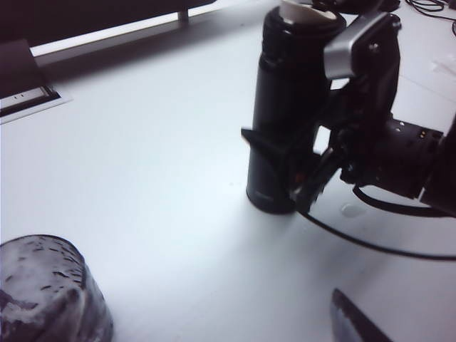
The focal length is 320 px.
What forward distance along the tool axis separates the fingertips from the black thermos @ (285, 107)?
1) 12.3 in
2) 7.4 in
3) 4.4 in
2
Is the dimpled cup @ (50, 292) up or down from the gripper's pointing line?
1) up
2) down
2
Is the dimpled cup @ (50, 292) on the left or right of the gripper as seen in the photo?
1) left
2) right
1
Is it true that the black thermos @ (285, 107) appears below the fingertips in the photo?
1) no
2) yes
1
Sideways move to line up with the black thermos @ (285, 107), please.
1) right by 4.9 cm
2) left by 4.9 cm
1
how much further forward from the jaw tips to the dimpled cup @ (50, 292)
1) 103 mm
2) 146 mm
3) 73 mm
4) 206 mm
3
